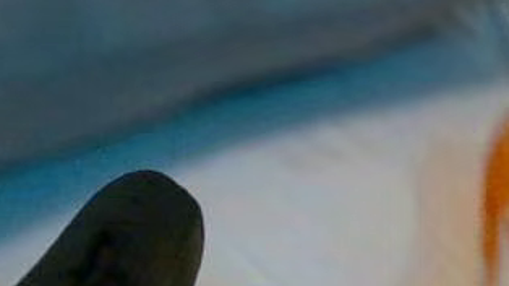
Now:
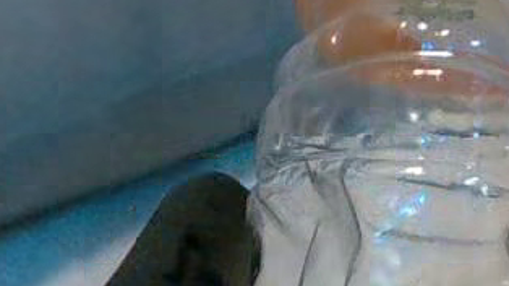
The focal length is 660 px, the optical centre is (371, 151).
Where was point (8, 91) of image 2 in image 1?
out of view
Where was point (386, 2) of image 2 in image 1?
moved
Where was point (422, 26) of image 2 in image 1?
moved
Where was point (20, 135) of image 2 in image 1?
out of view
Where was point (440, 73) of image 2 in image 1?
moved
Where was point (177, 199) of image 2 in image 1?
on the gripper
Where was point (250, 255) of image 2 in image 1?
on the gripper
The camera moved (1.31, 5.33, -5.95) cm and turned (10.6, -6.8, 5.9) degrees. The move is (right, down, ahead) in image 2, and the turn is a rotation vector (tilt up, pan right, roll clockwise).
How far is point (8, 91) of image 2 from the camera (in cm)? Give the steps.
In image 1: out of view, so can't triangulate
Depth ≈ 26.5 cm
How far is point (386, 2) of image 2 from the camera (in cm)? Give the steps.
In image 1: it moved, so can't triangulate
Depth ≈ 8.7 cm
